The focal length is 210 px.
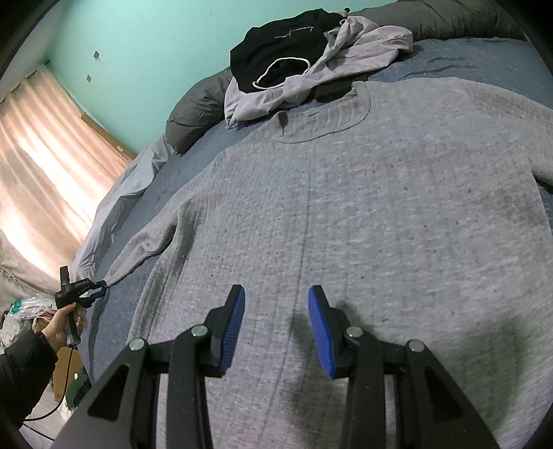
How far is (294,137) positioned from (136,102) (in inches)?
62.37

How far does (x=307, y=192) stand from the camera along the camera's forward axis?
0.214m

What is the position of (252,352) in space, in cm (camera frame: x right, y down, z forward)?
(-1.8, 8.9, 14.7)

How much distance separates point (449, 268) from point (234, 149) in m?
0.400

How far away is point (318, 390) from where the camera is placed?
104 mm

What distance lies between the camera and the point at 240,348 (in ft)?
0.508

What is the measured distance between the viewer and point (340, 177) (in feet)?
0.643

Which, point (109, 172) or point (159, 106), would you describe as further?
point (109, 172)

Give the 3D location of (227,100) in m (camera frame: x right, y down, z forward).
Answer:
(-0.159, -0.451, 0.583)

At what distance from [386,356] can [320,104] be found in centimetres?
45.1

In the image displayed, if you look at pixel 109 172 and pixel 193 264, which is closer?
pixel 193 264

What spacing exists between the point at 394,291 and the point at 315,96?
0.427 m

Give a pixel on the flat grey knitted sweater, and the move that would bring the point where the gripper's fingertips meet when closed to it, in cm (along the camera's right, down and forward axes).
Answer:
(363, 207), offset (7.1, -6.1, 3.4)

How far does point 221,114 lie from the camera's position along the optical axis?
31.63 inches

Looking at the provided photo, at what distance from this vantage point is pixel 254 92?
0.482 metres

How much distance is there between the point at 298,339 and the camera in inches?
5.28

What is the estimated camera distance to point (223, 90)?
0.722 metres

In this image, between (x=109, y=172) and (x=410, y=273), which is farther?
(x=109, y=172)
